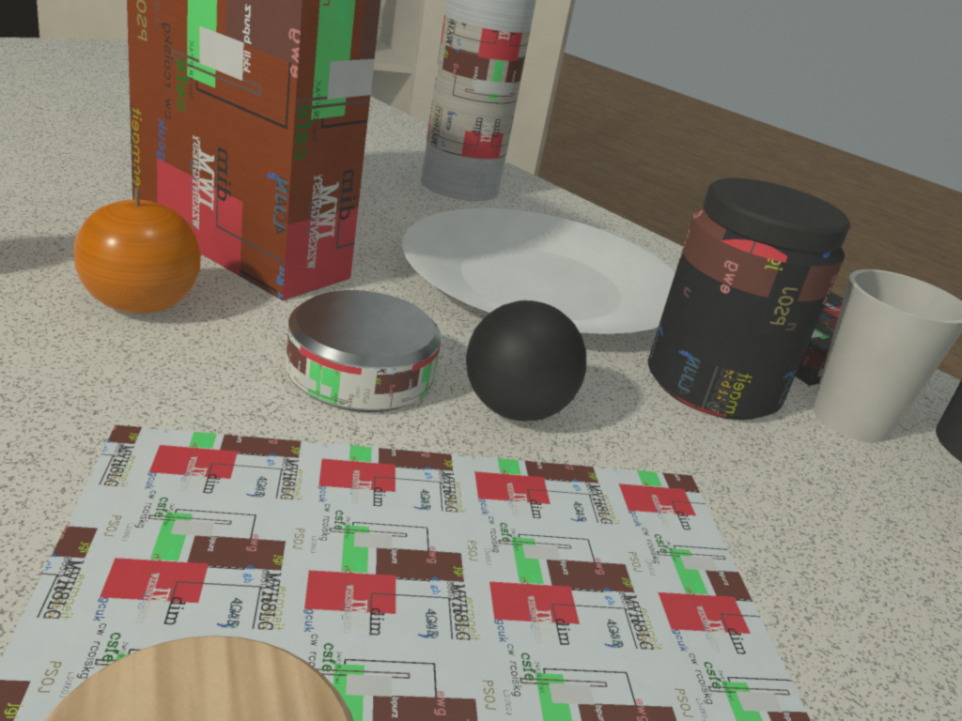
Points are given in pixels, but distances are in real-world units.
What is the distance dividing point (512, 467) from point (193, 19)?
1.099 ft

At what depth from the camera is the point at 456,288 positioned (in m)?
0.583

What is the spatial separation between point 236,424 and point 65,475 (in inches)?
3.25

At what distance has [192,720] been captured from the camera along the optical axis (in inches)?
6.53

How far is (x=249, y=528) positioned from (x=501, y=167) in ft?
1.658

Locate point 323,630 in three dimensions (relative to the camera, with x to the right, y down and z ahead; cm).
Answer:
(-6.0, 10.4, 32.7)

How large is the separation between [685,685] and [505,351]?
182 millimetres

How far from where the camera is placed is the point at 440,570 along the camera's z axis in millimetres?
366

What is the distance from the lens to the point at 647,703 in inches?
12.75

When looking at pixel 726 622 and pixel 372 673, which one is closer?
pixel 372 673

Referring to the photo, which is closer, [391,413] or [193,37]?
[391,413]

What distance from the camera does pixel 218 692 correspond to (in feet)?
0.565

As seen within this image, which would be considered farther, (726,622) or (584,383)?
(584,383)

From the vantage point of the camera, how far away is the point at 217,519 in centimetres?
36.9

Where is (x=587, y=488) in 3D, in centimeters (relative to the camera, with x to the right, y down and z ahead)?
(5.4, 6.5, 43.5)

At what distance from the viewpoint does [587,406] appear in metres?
0.505

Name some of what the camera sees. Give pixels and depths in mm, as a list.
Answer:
- can (362,350): 446 mm
- cup (883,352): 492 mm

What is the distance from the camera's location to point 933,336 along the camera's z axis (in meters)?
0.479
